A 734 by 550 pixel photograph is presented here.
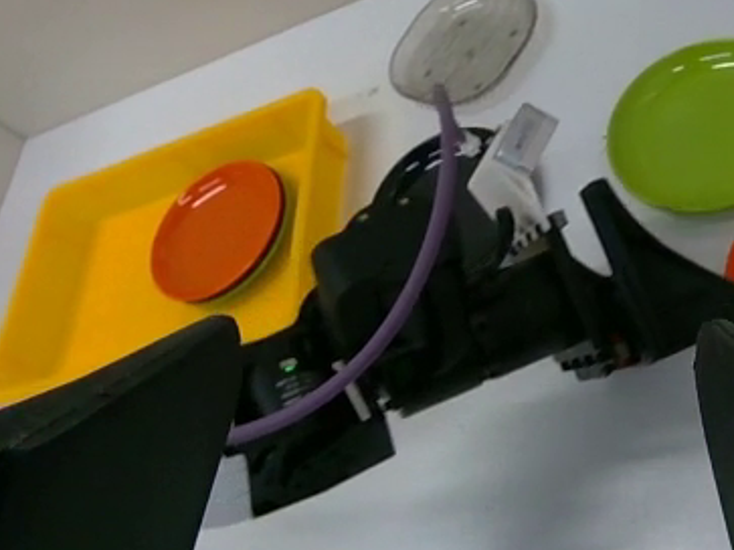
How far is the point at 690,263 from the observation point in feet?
1.327

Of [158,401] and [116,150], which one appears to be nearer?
[158,401]

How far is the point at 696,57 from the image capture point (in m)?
0.574

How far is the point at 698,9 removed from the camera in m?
0.605

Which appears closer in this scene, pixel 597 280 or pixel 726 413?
pixel 726 413

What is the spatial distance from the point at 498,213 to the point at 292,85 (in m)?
0.502

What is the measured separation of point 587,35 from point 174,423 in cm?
62.0

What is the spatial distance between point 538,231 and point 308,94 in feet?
1.231

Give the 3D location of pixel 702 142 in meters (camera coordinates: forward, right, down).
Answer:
(0.547, 0.244, -0.097)

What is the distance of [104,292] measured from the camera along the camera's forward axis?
0.880 m

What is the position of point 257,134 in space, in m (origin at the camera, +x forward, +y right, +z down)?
(0.788, -0.103, -0.137)

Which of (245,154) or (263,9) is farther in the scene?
(263,9)

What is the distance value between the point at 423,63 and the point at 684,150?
293 mm

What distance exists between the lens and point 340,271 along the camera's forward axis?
1.182ft

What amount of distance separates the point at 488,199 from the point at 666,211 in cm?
18.5

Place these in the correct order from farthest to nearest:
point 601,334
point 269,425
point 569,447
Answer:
point 569,447 > point 601,334 > point 269,425

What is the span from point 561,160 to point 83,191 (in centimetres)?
53.6

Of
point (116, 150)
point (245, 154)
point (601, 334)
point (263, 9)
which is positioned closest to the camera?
point (601, 334)

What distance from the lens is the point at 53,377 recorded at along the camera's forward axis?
0.856 metres

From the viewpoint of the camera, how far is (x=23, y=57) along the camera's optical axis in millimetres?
1007

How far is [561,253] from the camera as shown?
1.357ft

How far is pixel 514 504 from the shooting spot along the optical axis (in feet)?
1.704

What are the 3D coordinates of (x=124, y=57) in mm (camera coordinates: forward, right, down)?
(990, -286, -261)
